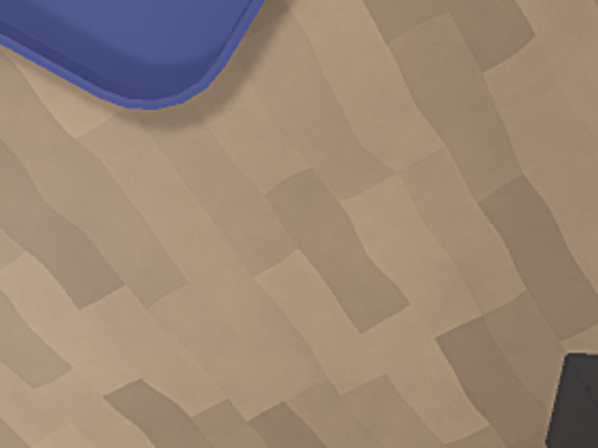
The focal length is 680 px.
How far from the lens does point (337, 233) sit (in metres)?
0.306

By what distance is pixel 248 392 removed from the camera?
1.134ft

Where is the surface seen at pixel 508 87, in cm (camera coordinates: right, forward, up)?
(8.5, 27.9, 5.6)

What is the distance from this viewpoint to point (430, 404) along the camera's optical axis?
0.357m

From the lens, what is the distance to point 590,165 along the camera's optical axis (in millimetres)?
299

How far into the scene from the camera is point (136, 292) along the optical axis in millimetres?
313

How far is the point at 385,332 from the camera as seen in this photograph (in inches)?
13.14

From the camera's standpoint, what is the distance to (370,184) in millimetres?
296

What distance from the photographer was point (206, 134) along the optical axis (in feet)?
0.915

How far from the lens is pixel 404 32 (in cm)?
26.5
